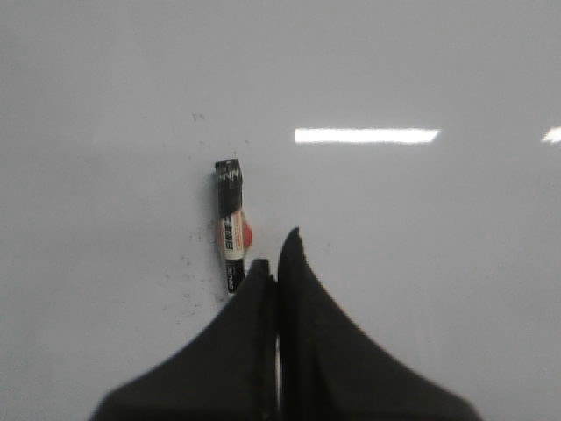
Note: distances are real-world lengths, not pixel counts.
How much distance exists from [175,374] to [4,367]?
0.40 metres

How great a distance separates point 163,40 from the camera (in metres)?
0.35

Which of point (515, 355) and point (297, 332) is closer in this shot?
point (297, 332)

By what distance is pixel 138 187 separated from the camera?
0.36 m

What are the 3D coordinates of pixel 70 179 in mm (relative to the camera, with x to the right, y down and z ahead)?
(-174, -10, 356)

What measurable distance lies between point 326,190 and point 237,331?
0.946ft

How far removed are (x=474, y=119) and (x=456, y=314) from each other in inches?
6.66

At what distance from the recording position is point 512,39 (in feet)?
1.16

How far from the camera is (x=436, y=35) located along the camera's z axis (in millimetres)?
352

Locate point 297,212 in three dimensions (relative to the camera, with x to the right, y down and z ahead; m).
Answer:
(0.014, 0.018, 0.366)

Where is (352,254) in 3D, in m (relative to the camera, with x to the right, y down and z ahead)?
(0.062, 0.055, 0.372)

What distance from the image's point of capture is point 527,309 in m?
0.38

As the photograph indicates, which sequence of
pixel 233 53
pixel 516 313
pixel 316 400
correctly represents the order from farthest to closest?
1. pixel 516 313
2. pixel 233 53
3. pixel 316 400

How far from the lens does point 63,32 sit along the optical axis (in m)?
0.34

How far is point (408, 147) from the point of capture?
362 millimetres

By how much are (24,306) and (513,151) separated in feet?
1.42

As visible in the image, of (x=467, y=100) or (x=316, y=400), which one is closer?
(x=316, y=400)

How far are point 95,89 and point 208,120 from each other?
9.2 cm

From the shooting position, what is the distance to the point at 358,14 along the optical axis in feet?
1.14

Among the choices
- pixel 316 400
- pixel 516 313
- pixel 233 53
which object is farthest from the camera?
pixel 516 313

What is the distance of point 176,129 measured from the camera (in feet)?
1.17

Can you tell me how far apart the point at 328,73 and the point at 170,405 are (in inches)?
12.92

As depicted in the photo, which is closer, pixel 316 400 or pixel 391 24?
pixel 316 400
